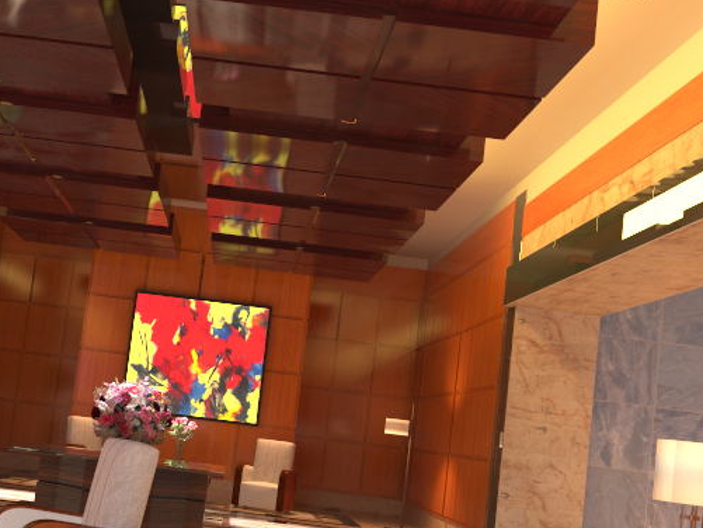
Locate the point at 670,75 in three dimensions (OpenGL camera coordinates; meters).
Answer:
(2.32, 1.38, -9.40)

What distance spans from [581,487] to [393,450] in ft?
22.9

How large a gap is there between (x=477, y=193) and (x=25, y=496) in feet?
21.0

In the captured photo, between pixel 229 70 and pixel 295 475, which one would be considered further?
pixel 295 475

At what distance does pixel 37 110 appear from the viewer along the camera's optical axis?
9307 mm

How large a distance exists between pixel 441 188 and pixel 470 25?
4066 mm

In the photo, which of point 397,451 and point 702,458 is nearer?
point 702,458

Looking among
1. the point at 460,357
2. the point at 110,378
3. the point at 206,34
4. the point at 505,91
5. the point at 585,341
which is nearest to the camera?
the point at 206,34

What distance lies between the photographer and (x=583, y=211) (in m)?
11.3

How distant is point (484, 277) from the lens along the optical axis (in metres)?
15.3

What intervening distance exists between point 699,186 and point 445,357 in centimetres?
944

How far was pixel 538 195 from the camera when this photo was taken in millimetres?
13100

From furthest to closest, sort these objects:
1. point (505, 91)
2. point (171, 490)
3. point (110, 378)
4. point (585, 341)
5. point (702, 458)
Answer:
point (110, 378) > point (585, 341) > point (171, 490) > point (505, 91) > point (702, 458)

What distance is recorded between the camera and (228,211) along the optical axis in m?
12.8

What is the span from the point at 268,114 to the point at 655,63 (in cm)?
298

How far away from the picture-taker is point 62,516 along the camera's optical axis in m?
5.82

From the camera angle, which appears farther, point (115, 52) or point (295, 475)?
point (295, 475)

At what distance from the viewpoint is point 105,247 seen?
54.9ft

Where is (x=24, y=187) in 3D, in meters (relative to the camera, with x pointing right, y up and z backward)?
(-3.40, 0.80, -12.72)

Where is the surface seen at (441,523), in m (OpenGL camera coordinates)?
(1.17, -3.39, -16.42)

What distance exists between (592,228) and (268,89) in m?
3.63

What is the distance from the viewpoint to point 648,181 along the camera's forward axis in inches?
376

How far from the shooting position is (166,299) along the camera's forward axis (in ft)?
58.5
